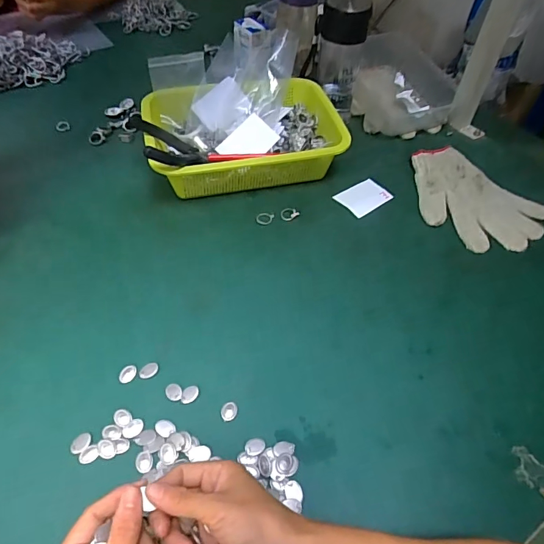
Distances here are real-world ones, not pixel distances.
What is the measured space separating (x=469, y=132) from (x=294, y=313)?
520 mm

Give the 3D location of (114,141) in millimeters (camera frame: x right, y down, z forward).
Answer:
(-248, -205, 686)

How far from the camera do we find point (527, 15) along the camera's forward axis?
0.650 m

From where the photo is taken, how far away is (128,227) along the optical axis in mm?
566

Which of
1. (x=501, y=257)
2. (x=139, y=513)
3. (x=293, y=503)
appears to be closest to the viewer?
(x=139, y=513)

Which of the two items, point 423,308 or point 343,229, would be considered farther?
point 343,229

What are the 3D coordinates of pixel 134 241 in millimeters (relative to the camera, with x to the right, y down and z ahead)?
(-174, -39, 551)

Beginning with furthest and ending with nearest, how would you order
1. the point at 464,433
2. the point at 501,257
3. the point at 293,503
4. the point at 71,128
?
the point at 71,128 > the point at 501,257 > the point at 464,433 > the point at 293,503

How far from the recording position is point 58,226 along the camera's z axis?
22.30 inches

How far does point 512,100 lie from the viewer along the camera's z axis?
2230mm

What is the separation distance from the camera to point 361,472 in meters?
0.389

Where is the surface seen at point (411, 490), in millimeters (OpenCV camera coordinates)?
(123, 191, 382)

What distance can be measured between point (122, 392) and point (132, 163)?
36.4cm

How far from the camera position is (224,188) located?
0.605m

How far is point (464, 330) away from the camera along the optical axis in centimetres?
49.9

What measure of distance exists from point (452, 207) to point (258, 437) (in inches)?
16.85

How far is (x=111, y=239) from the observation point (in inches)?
21.76

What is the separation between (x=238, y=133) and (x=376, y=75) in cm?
39.0

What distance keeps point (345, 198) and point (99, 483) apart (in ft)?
1.520

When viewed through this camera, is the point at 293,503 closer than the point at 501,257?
Yes

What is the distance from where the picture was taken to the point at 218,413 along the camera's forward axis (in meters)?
0.419

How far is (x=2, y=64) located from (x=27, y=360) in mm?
597
